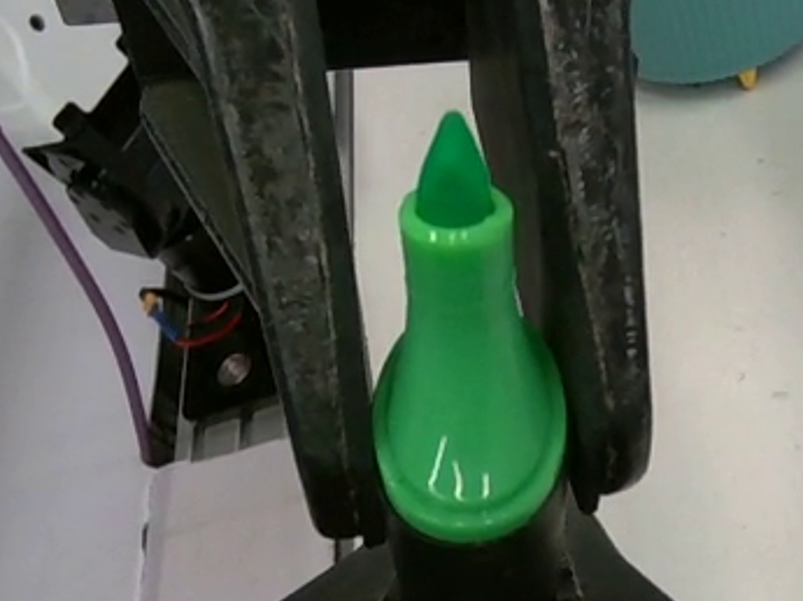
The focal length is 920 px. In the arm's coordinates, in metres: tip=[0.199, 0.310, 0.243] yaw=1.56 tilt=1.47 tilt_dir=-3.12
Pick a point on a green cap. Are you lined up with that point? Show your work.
Green cap: at (471, 404)
Spot straight below the gripper: (502, 494)
Offset right in the image ≈ 0.023 m (as if seen from straight overhead; perspective puts the point's pixel left of the landing spot)
Offset up in the image ≈ -0.028 m (as if seen from straight overhead; perspective puts the point's pixel above the landing spot)
Image right, in the arm's axes = (cos(yaw), sin(yaw)) = (cos(1.56), sin(1.56)) = (0.011, 1.000)
Image up, in the arm's axes = (-sin(yaw), cos(yaw)) = (-1.000, 0.011)
Move = offset right × image right + offset up × image up = 0.023 × (0.011, 1.000) + (-0.028) × (-1.000, 0.011) = (0.028, 0.023) m
Target = tip + move = (0.199, 0.310) + (0.028, 0.023) = (0.227, 0.333) m
Distance to move = √(0.028² + 0.023²) = 0.036 m
Lined up (within 0.02 m)? 0.036 ≥ 0.02, so no
